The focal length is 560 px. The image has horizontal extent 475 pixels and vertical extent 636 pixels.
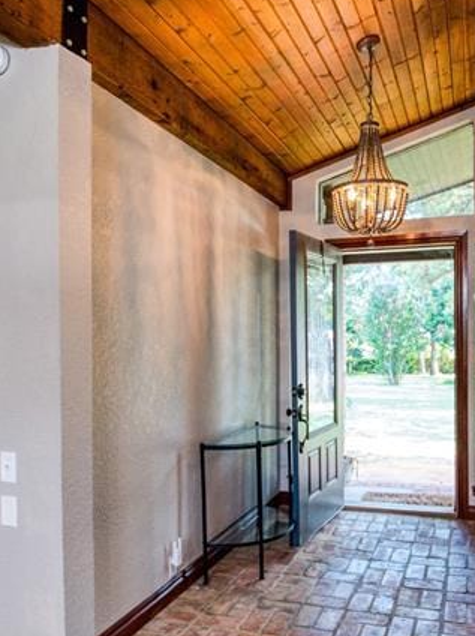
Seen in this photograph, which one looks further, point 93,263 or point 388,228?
point 388,228

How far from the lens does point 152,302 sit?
3.00 meters

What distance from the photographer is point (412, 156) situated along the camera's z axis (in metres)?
4.55

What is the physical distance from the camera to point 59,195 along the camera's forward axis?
7.13 feet

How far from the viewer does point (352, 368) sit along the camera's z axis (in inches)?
452

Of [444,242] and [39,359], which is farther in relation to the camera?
[444,242]

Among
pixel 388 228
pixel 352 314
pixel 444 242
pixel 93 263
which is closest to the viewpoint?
pixel 93 263

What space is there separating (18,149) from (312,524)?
9.78ft

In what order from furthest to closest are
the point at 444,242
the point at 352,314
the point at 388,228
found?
the point at 352,314, the point at 444,242, the point at 388,228

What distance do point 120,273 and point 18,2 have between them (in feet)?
3.71

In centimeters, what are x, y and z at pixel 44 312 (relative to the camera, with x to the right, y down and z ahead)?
(-70, -2, 218)

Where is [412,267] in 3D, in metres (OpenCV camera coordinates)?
(3.45, -0.98, 10.75)

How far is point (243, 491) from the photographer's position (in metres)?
4.03

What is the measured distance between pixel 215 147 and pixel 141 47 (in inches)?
34.9

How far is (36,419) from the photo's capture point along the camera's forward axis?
86.0 inches

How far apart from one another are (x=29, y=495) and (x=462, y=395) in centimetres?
325

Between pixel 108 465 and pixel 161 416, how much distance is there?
0.49 metres

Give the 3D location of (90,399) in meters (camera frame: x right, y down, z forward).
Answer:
(-0.57, 0.33, 2.30)

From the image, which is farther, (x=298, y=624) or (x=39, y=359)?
(x=298, y=624)

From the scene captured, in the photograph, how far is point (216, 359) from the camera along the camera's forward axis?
12.1ft

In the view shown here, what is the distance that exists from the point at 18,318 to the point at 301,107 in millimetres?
2332

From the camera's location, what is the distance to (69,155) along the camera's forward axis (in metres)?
2.22

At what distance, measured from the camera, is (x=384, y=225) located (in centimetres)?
356
